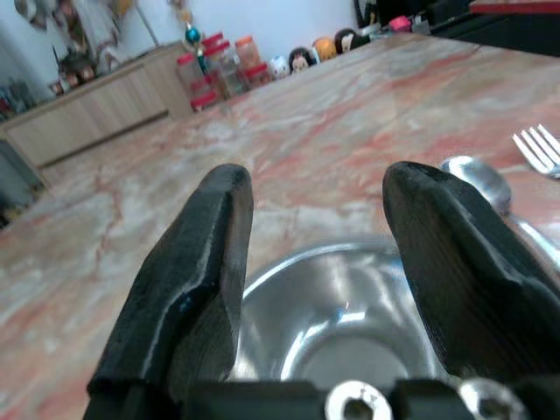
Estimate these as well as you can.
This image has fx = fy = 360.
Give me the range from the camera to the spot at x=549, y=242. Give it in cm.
~19.1 centimetres
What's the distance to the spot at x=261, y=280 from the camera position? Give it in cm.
~19.1 centimetres
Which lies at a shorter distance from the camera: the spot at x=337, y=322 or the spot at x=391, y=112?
the spot at x=337, y=322
